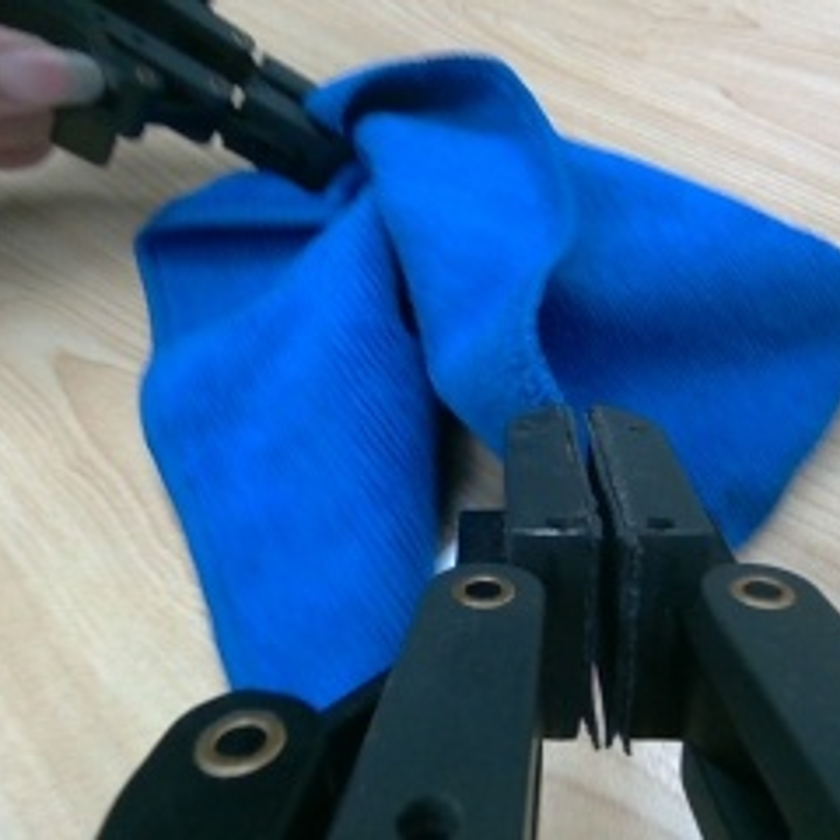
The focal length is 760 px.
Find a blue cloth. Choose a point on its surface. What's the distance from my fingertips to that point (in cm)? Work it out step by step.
Where the fingertips would meet: at (569, 463), depth ≈ 11.2 cm
Blue cloth: at (673, 281), depth ≈ 18.2 cm
Forward = object depth − fingertip depth = 18.2 − 11.2 = 7.0 cm
Right of the fingertips ≈ 3.0 cm
Down from the fingertips ≈ -3.9 cm
Total distance = √(forward² + right² + down²) = √(7.0² + 3.0² + (-3.9)²) = 8.6 cm
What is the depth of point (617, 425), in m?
0.099
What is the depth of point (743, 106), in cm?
27.4
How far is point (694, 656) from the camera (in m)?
0.072
